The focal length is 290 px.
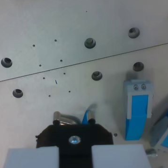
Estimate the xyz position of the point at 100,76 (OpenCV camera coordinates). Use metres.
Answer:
(0.029, -0.013, 0.491)

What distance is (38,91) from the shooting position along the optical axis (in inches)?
19.48

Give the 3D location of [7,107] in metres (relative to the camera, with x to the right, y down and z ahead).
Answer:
(-0.136, 0.042, 0.506)

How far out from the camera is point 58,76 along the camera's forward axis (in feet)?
1.589

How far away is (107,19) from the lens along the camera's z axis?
444 millimetres

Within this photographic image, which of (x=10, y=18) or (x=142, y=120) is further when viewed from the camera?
(x=142, y=120)

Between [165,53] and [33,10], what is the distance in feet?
0.735

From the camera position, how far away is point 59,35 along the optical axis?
1.478ft

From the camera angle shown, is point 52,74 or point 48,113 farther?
point 48,113

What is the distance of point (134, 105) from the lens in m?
0.473

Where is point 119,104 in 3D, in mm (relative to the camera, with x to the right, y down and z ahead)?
(64, 37, 522)

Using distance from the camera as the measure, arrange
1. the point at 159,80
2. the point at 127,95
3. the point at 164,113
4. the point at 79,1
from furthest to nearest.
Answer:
the point at 164,113
the point at 159,80
the point at 127,95
the point at 79,1

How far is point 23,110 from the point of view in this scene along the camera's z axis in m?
0.510

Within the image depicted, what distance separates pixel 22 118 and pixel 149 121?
23.5 cm

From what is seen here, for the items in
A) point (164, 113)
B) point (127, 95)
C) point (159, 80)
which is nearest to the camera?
point (127, 95)

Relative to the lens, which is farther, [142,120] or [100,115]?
[100,115]

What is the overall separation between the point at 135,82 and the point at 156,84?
0.189 ft

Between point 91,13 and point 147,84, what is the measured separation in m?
0.142

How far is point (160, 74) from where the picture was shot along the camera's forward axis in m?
0.498

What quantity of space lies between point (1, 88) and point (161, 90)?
277 mm

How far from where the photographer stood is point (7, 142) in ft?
1.777

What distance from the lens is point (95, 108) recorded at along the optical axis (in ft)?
1.711

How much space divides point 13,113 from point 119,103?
191mm
